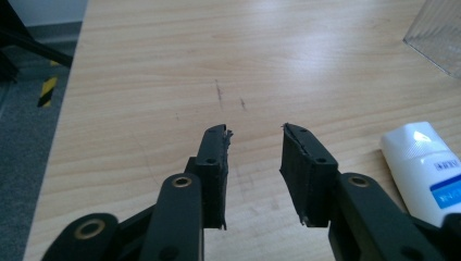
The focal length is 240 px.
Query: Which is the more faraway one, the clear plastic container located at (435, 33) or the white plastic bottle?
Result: the clear plastic container
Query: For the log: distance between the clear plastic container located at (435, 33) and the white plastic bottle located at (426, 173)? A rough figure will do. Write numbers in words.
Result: twenty-one centimetres
